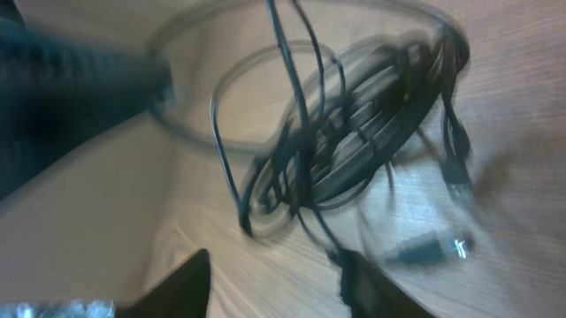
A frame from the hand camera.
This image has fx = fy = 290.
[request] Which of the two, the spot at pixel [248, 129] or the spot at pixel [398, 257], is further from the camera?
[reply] The spot at pixel [248, 129]
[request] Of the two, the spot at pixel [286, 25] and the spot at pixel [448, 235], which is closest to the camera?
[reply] The spot at pixel [448, 235]
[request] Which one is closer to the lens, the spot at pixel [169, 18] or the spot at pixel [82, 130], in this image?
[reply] The spot at pixel [82, 130]
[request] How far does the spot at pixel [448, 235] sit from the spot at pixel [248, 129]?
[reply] Roughly 32 cm
